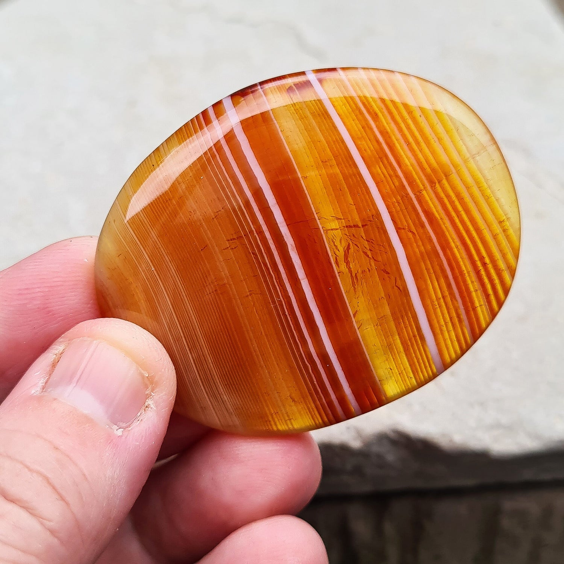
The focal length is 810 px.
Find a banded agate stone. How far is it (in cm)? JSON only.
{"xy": [312, 247], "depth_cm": 12.0}
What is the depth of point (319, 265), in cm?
12.0
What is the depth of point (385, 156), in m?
0.120
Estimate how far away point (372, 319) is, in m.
0.122
